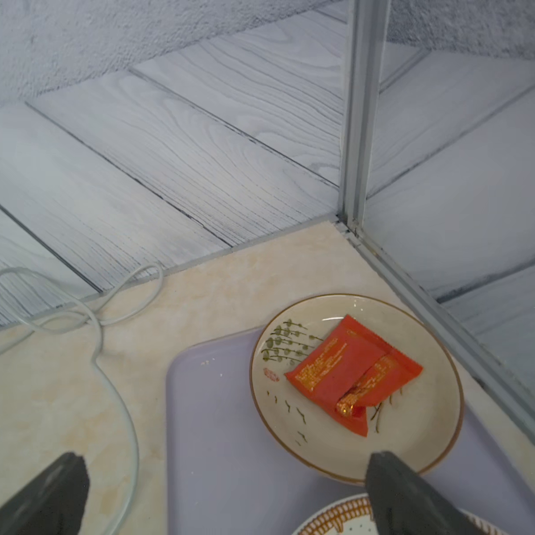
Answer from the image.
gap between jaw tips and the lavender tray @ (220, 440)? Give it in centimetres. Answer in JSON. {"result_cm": 20.2}
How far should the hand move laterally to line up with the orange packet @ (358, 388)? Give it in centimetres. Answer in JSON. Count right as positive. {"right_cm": 11.2}
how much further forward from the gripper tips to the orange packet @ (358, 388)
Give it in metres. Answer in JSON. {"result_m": 0.131}
